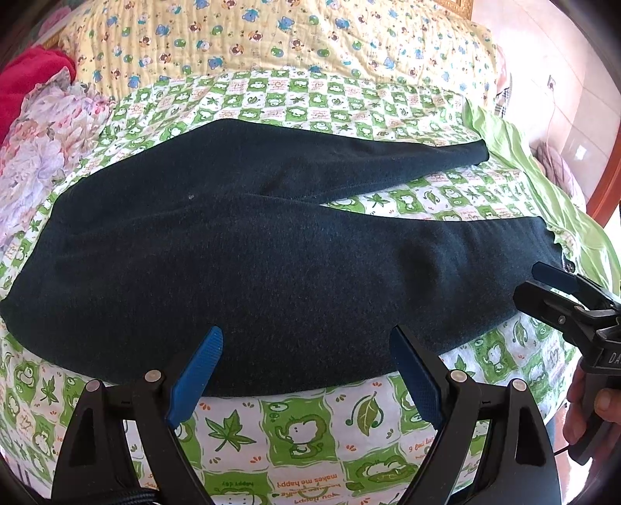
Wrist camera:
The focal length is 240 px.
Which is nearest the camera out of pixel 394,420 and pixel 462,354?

pixel 394,420

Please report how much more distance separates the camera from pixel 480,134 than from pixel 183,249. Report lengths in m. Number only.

0.274

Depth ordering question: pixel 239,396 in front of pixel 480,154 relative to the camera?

yes

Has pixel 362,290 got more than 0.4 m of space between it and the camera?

no

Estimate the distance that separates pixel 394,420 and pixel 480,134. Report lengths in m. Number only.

0.669

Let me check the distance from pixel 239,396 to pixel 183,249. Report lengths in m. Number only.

0.109

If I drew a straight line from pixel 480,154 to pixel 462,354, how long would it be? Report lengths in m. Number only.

0.361

